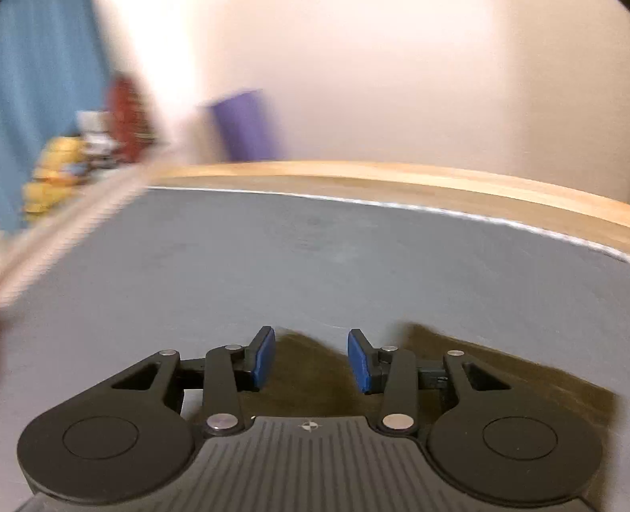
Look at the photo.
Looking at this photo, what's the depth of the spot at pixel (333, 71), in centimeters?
About 75.4 cm from the camera.

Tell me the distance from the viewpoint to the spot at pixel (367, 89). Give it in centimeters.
Looks like 73.4 cm.

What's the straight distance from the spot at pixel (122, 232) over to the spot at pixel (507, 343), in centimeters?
It comes to 86.7 cm.

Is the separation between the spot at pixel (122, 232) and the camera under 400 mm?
nope

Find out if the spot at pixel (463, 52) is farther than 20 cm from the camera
yep

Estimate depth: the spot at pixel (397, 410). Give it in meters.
That's 0.060 m.

